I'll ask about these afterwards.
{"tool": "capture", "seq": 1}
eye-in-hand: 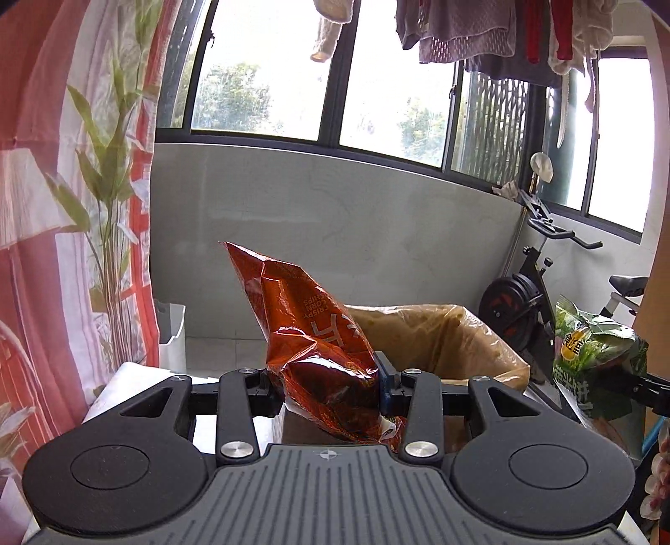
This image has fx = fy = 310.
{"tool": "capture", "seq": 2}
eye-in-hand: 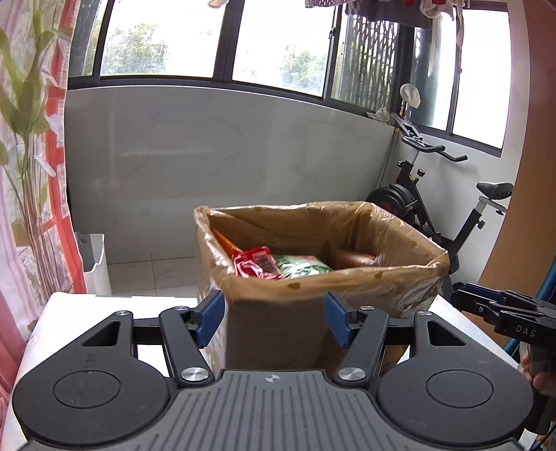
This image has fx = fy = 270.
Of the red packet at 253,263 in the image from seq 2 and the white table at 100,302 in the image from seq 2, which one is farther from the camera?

the white table

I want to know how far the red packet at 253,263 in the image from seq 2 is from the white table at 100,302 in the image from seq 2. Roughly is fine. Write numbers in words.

one foot

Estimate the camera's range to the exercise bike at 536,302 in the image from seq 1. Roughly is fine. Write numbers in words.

five feet

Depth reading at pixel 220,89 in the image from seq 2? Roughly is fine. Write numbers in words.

four feet

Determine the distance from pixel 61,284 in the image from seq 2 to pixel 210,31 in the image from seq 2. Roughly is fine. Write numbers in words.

five feet

